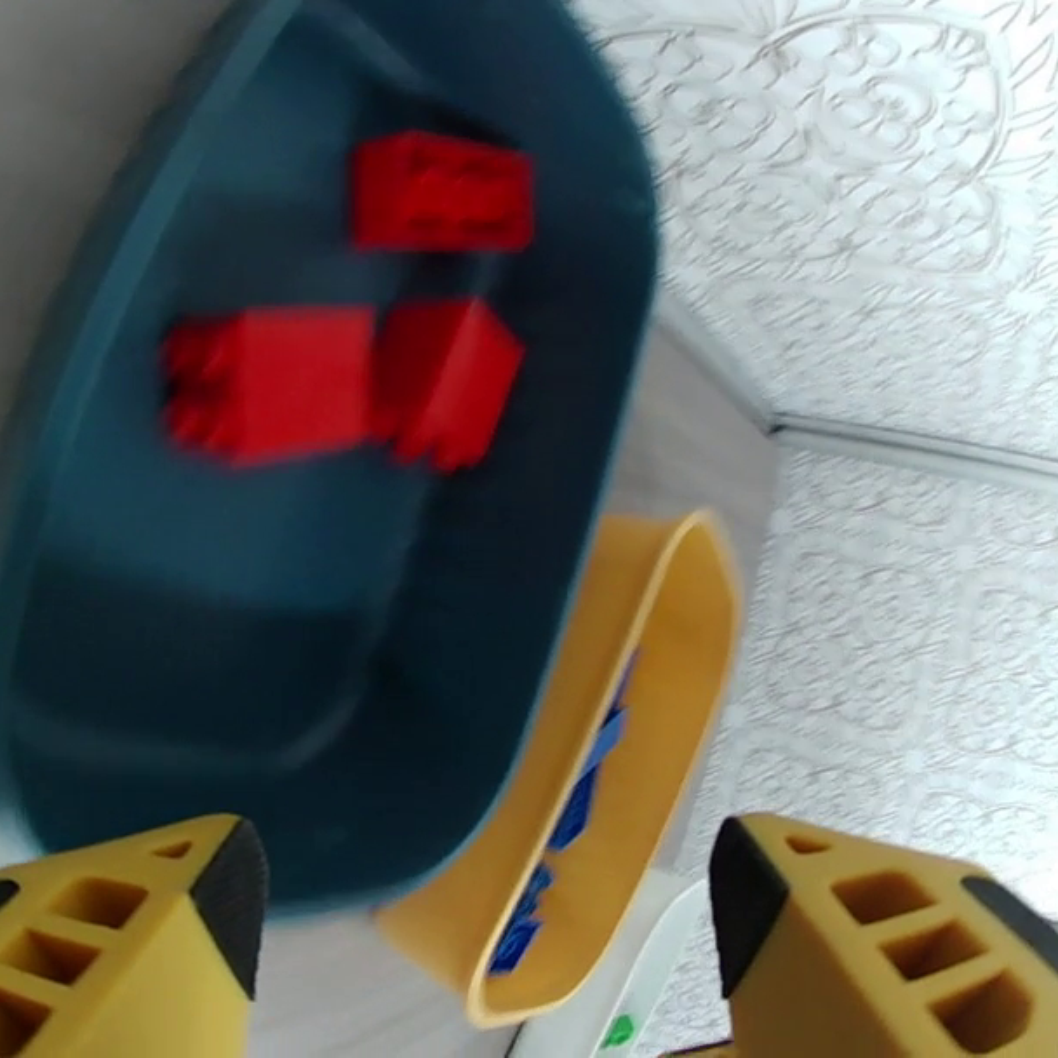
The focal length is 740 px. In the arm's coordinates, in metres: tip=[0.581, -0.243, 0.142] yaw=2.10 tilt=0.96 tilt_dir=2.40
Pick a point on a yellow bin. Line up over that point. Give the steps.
Yellow bin: at (632, 578)
Going straight down, the gripper lands at: (75, 652)
Error right in the picture ≈ 0.192 m
Error up in the picture ≈ -0.018 m (measured in the arm's xy plane; from this camera angle, the point appears above the landing spot)
Picture right, in the arm's axes = (cos(yaw), sin(yaw)) = (cos(2.10), sin(2.10)) = (-0.505, 0.863)
Picture up, in the arm's axes = (-sin(yaw), cos(yaw)) = (-0.863, -0.505)
Move = error right × picture right + error up × picture up = 0.192 × (-0.505, 0.863) + (-0.018) × (-0.863, -0.505) = (-0.081, 0.175) m
Goal = tip + move = (0.581, -0.243) + (-0.081, 0.175) = (0.500, -0.068) m
Length of the move = √((-0.081)² + 0.175²) = 0.193 m
Lined up before moving (within 0.02 m)? 0.193 ≥ 0.02, so no
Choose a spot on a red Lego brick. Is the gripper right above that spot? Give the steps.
Red Lego brick: at (430, 192)
Going straight down, the gripper lands at: (75, 652)
Error right in the picture ≈ 0.106 m
Error up in the picture ≈ 0.115 m
Picture right, in the arm's axes = (cos(yaw), sin(yaw)) = (cos(2.10), sin(2.10)) = (-0.505, 0.863)
Picture up, in the arm's axes = (-sin(yaw), cos(yaw)) = (-0.863, -0.505)
Move = error right × picture right + error up × picture up = 0.106 × (-0.505, 0.863) + 0.115 × (-0.863, -0.505) = (-0.153, 0.033) m
Goal = tip + move = (0.581, -0.243) + (-0.153, 0.033) = (0.428, -0.210) m
Length of the move = √((-0.153)² + 0.033²) = 0.157 m
Lined up (within 0.02 m)? 0.157 ≥ 0.02, so no
